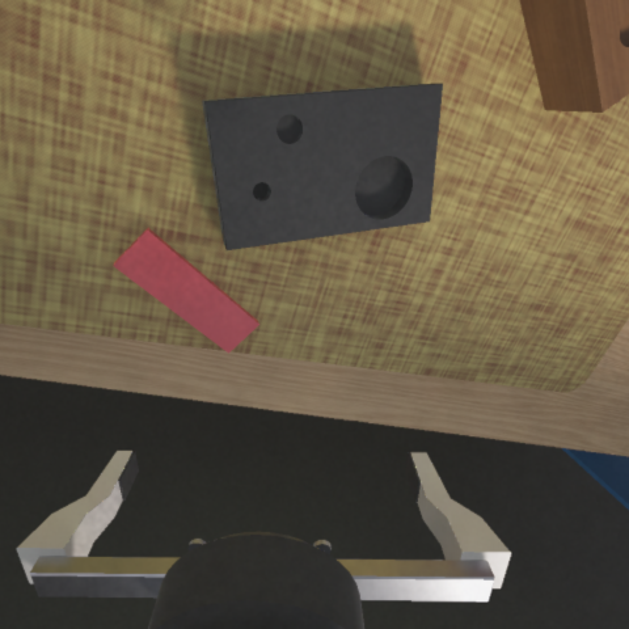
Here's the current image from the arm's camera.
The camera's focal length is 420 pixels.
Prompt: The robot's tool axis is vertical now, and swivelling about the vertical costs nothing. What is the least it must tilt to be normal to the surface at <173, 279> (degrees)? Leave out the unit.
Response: 0

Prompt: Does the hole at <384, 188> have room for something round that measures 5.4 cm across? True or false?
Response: false

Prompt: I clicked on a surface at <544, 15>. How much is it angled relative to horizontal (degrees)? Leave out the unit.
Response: 90

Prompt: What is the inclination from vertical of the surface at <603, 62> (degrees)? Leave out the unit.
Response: 89

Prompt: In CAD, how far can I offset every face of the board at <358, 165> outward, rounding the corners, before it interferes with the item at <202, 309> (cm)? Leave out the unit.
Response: 2.1

